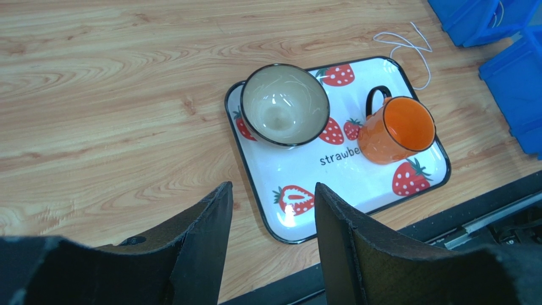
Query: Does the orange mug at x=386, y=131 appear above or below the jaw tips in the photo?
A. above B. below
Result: A
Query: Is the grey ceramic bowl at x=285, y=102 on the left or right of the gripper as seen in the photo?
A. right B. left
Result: A
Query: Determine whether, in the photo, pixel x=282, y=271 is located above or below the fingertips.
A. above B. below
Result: B
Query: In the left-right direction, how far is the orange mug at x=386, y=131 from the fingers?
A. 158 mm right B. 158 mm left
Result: A
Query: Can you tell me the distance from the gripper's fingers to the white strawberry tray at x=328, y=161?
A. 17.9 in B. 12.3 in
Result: B
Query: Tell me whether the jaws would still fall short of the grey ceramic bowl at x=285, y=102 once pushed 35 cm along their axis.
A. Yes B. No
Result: B
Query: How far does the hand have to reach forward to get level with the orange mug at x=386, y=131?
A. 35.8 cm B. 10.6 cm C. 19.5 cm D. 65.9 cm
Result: C
